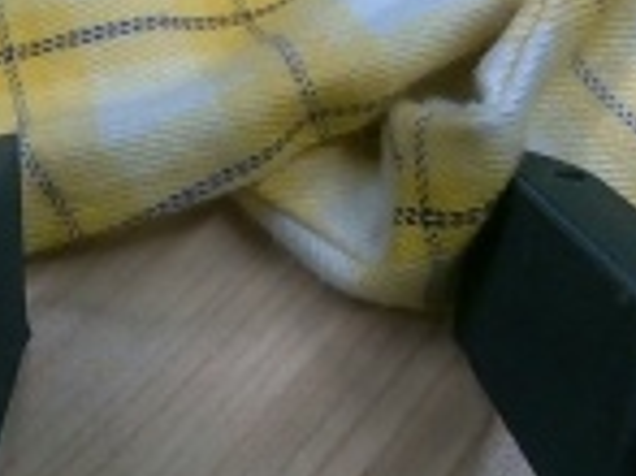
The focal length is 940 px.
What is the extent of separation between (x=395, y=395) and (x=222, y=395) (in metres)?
0.019

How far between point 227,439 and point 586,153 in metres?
0.047

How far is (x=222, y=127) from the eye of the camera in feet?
0.342

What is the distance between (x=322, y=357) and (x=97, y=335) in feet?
0.082

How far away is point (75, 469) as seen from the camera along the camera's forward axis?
0.096m

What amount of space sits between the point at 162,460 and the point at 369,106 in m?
0.045

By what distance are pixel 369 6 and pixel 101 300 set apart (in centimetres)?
4.5

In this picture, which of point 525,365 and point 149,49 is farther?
point 149,49

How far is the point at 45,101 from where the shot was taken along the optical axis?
10.5cm

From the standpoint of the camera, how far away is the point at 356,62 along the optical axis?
0.345ft

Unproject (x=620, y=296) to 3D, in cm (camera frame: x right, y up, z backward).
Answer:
(2.1, -0.4, -7.2)

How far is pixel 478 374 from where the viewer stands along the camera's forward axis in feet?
0.338

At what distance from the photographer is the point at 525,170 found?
0.089 m

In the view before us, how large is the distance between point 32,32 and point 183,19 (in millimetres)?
18

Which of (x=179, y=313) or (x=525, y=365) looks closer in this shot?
(x=525, y=365)

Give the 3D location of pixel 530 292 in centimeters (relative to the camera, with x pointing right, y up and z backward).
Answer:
(1.8, -0.4, -8.4)

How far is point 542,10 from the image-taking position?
0.092 metres

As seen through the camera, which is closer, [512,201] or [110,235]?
[512,201]

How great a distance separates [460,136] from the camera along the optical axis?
3.37 inches

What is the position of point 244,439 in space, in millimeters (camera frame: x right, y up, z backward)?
(-8, -21, -101)

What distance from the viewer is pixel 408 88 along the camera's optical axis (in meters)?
0.107
